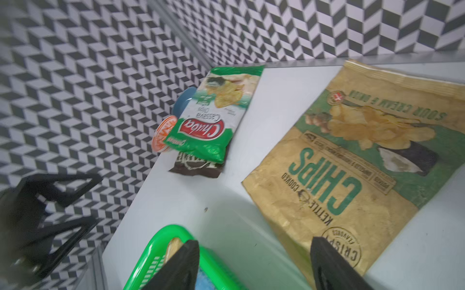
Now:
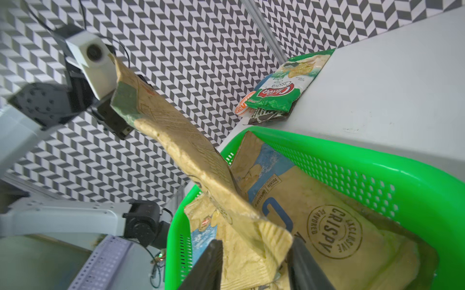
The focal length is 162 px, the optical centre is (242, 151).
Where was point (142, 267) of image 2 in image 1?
out of view
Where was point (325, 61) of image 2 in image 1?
[255, 85]
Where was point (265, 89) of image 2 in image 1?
[189, 119]
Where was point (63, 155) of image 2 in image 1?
out of view
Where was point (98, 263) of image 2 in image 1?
out of view
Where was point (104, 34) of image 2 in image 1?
out of view
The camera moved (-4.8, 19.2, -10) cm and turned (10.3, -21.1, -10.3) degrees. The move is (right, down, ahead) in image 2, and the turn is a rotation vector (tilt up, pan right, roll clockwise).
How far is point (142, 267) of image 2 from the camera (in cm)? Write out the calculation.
In image 1: out of view, so can't triangulate
Depth by eye ~ 49.3 cm
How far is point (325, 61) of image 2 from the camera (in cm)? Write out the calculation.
In image 1: (255, 85)
Lens distortion: small, but non-square pixels can throw off triangulation
Depth by eye ~ 49.2 cm
